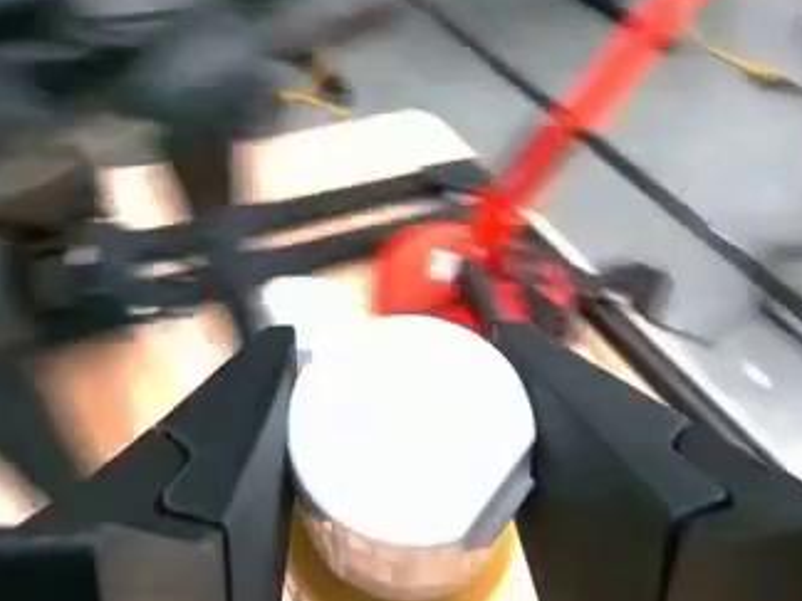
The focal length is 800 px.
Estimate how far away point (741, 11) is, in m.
3.29
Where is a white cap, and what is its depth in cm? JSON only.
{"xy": [414, 434], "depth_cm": 8.9}
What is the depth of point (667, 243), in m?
2.06
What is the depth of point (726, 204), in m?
2.21
